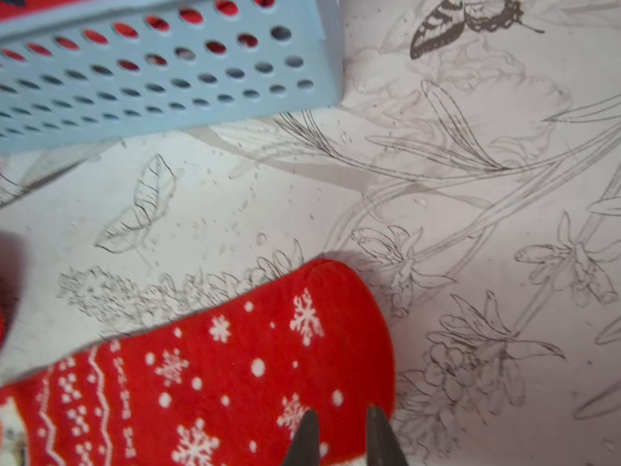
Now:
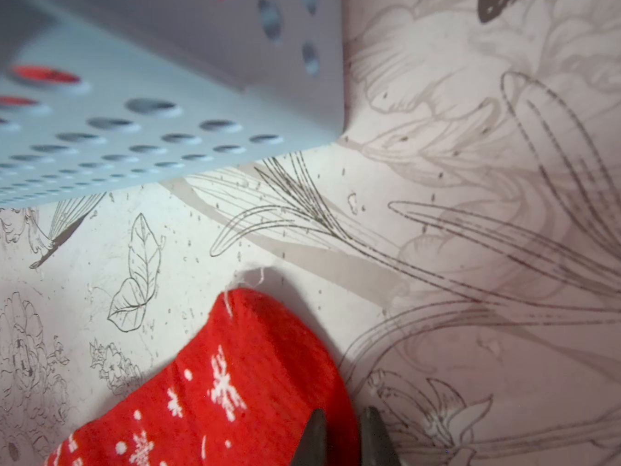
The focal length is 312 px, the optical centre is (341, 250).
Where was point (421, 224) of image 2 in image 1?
[383, 146]
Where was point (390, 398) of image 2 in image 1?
[366, 243]
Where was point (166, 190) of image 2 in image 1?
[189, 136]
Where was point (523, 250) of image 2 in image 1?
[433, 154]
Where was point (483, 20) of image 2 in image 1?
[412, 58]
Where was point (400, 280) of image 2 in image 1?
[372, 175]
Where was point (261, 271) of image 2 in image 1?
[274, 183]
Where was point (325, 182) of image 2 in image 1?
[326, 127]
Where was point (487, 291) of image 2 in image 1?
[418, 175]
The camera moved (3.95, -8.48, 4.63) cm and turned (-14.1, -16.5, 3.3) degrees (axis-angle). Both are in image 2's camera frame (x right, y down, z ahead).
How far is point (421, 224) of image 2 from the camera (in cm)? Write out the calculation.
Match in image 1: (383, 146)
Lens distortion: small, but non-square pixels can throw off triangulation
Depth by eye ≈ 9.0 cm
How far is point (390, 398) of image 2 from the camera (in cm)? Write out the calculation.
Match in image 1: (366, 243)
Lens distortion: small, but non-square pixels can throw off triangulation
Depth by eye ≈ 9.6 cm
